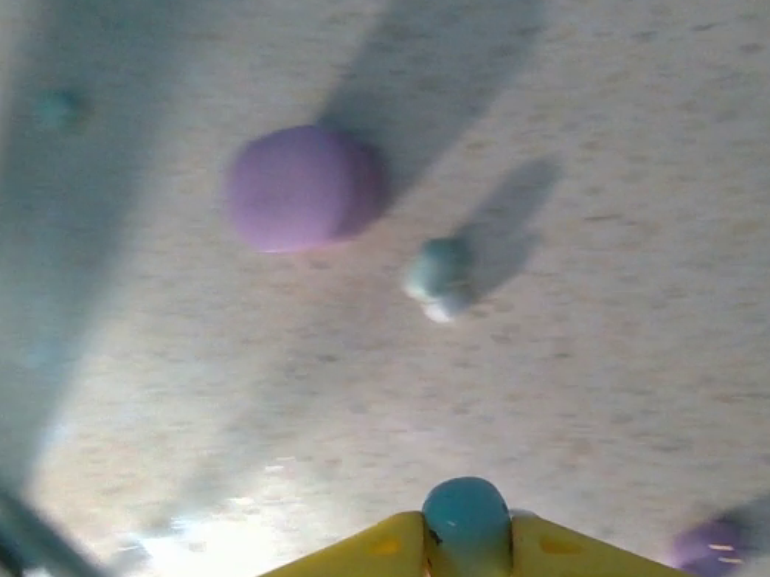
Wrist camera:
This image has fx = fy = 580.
Which one is deeper in the image, the table at pixel <696, 194> or the closed purple case at pixel <301, 188>?
Answer:
the closed purple case
Which one is deeper in the image, the whitish-grey earbud at pixel <438, 278> or the pale blue earbud at pixel <469, 521>?
Answer:
the whitish-grey earbud
The whitish-grey earbud at pixel <438, 278> — how wide is it in reality? Give it in m.
Answer:
roughly 0.02 metres
How far apart are the whitish-grey earbud at pixel <438, 278> and the table at pixel <696, 194> in real space, point to point? Give it in m.
Answer:
roughly 0.08 metres
